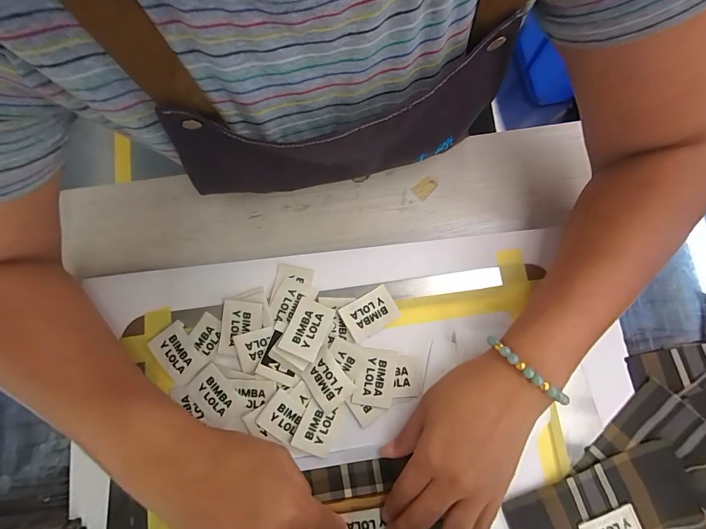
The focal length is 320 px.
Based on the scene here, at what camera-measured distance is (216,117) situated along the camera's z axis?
0.218 m

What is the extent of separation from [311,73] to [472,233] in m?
0.208

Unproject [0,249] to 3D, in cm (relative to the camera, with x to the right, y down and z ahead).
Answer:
(-25.7, -1.1, 23.5)

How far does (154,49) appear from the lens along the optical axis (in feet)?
0.593

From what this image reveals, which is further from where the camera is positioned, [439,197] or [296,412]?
[439,197]

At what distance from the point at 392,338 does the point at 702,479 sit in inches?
10.98

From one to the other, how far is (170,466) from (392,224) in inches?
10.45

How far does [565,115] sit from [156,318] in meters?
0.764

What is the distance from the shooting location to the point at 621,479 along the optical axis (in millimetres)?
273

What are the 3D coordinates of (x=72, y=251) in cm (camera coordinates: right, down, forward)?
(-28.1, -1.3, 32.3)

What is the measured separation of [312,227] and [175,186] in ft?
0.493

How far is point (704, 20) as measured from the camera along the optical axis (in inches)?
7.34

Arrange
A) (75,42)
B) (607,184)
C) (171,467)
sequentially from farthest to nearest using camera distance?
(607,184) > (171,467) > (75,42)

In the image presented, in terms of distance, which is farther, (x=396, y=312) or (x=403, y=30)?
(x=396, y=312)

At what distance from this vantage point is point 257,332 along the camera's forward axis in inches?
11.39

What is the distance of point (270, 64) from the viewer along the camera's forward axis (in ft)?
0.671

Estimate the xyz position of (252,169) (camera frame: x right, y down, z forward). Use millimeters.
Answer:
(-79, -75, 255)

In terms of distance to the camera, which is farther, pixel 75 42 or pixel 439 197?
pixel 439 197

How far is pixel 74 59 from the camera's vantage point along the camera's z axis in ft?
0.574

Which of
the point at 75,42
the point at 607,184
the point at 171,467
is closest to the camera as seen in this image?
the point at 75,42

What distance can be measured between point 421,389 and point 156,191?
1.078 ft

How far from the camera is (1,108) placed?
0.187 metres

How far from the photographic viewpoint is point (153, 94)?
0.647ft
